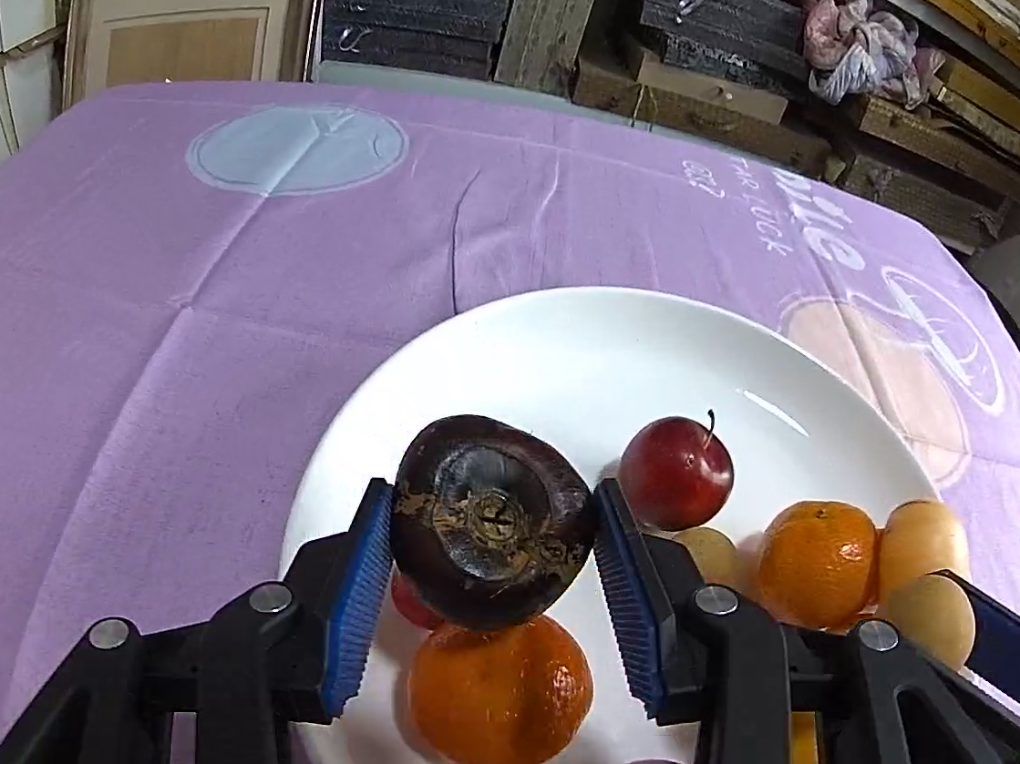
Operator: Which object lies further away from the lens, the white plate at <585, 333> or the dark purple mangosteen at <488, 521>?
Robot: the white plate
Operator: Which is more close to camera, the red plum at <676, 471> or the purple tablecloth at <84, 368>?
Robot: the red plum
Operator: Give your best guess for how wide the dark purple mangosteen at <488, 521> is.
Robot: around 4.2 cm
